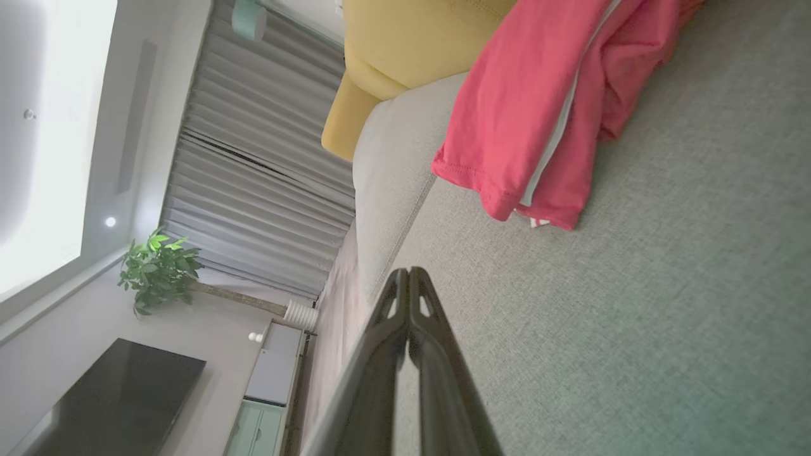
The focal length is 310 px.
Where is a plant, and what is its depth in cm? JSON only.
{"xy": [158, 273], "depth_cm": 288.4}
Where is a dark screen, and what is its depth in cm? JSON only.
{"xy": [108, 398], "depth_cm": 203.7}
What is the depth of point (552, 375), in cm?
15.4
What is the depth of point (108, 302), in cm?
277.1
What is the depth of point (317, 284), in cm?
419.3
